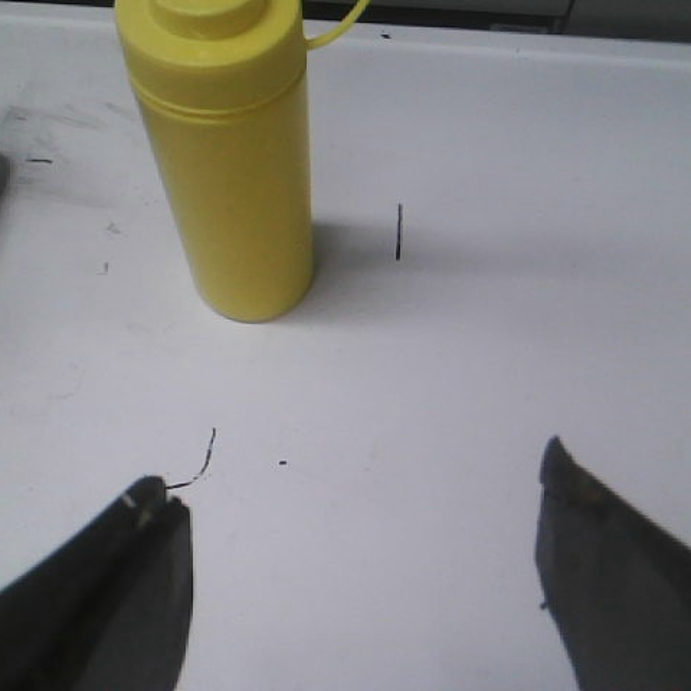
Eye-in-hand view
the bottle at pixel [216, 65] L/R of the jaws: left
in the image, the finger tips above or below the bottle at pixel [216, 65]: below
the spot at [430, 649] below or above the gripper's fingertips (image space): below
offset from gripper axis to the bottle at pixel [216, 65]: left 1.7 inches, up 2.7 inches
